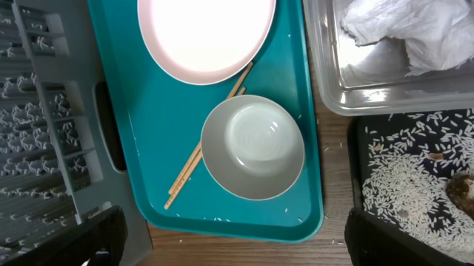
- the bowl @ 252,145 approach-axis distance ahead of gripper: 20 cm.
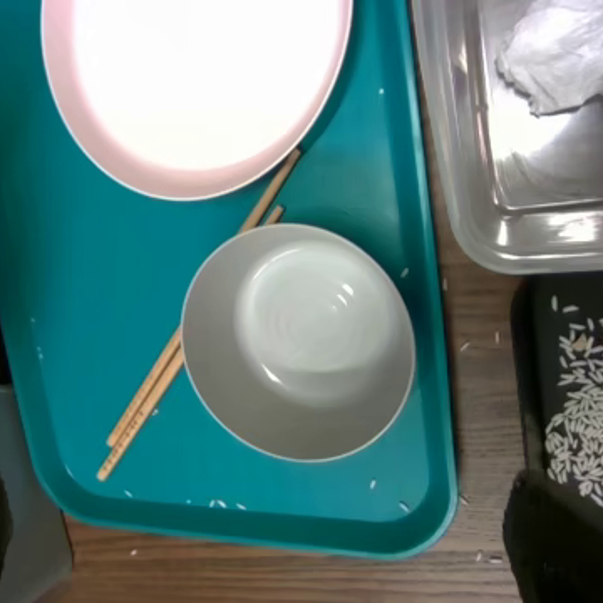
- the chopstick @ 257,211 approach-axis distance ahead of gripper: 22 cm.
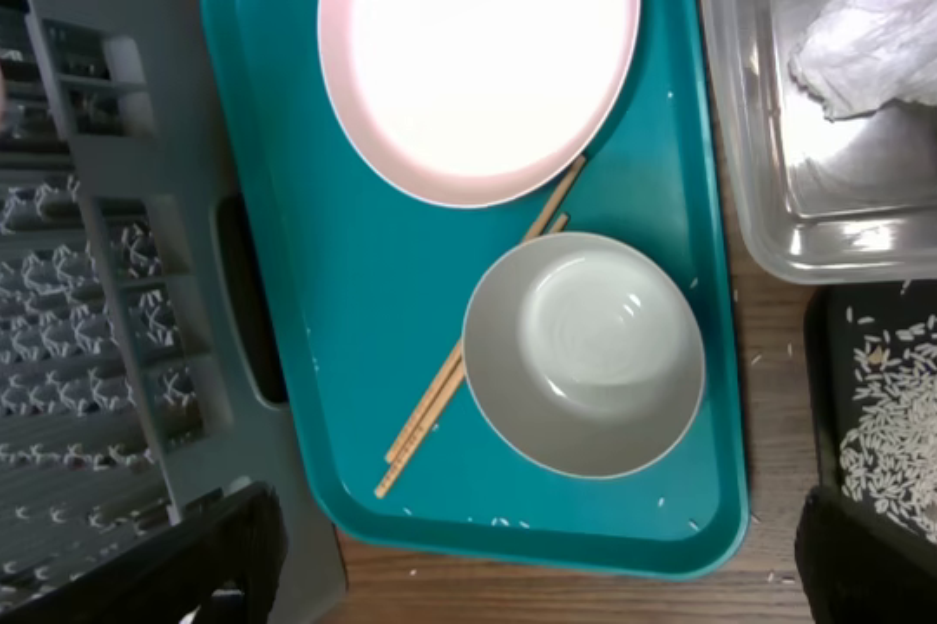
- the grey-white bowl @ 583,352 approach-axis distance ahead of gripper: 20 cm.
